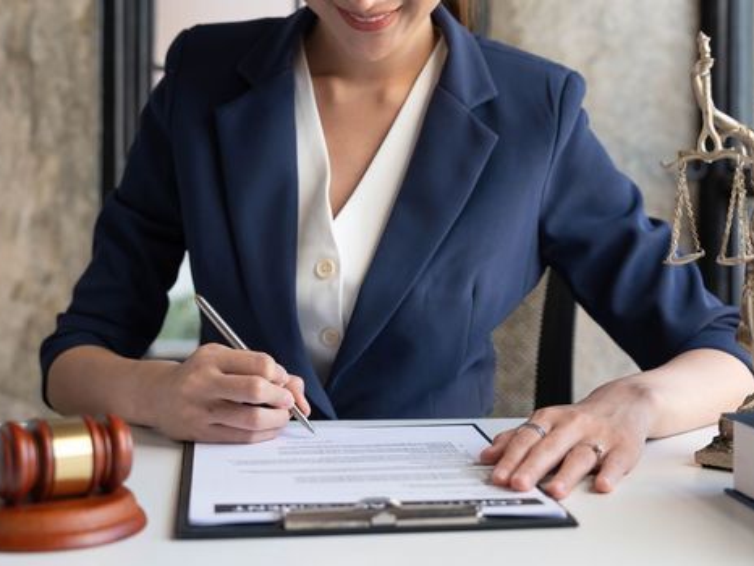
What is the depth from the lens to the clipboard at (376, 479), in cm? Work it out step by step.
Edges: (174, 532), (577, 520)
True span across the line of sight ~ 28.8 cm
Span in pixels = sqrt((577 - 174)**2 + (532 - 520)**2) = 403 px
Focal length ~ 1320 px
Distance = focal length * true span / span in pixels = 1320 * 28.8 / 403 = 94.3 cm
